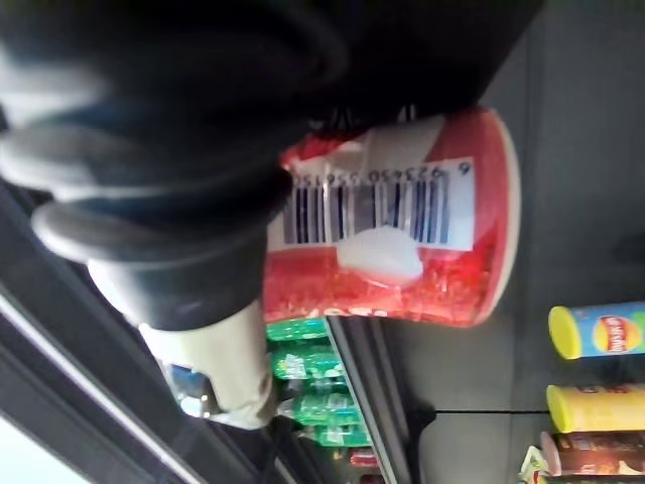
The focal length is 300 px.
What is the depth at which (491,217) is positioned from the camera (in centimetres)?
7.4

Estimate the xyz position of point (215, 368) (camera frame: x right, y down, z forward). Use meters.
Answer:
(-0.025, 0.029, 0.077)

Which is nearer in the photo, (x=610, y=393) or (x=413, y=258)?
(x=413, y=258)

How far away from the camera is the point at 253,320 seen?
0.076 meters

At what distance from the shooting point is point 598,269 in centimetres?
45.1

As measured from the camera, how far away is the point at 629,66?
1.148ft

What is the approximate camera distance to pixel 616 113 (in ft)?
1.220

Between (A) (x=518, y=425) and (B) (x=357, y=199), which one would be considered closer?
(B) (x=357, y=199)

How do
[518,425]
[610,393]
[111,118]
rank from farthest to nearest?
[518,425] > [610,393] > [111,118]

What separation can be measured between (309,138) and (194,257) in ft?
0.172

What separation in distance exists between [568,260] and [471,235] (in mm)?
510

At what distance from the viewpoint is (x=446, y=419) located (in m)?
0.654

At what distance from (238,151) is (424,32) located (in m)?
0.052

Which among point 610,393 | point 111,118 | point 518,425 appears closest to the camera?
point 111,118

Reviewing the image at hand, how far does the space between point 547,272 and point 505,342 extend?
14.6 centimetres

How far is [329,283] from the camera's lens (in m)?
0.089

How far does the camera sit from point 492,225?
0.075 m

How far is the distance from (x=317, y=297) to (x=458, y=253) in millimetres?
40

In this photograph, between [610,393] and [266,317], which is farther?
[610,393]

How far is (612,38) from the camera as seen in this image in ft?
1.128

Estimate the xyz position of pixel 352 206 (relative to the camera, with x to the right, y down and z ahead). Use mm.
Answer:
(10, -13, 84)

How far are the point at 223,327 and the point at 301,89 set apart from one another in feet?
0.180

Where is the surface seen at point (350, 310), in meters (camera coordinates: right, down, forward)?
(0.011, 0.017, 0.091)
